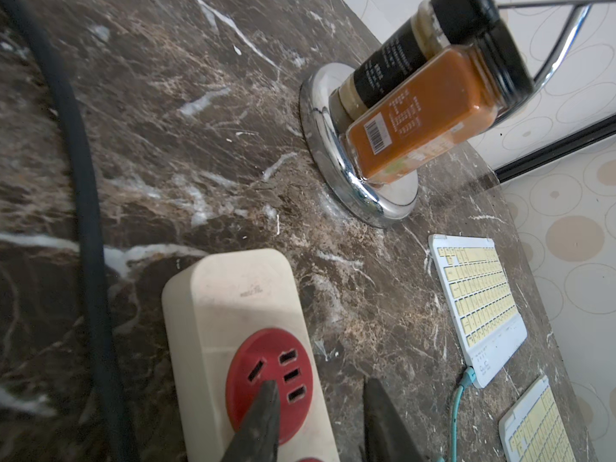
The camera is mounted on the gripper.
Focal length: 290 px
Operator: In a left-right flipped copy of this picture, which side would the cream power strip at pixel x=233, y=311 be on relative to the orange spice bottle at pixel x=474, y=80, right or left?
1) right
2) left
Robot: 1
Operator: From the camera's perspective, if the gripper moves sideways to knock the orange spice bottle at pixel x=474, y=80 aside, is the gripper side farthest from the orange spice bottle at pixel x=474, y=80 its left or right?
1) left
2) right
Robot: 1
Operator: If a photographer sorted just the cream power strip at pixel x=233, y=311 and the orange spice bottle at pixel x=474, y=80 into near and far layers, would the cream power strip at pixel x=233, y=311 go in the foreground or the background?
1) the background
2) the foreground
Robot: 2
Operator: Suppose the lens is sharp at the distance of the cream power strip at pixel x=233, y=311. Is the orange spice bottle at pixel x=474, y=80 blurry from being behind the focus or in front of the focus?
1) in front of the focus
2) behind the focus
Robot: 2
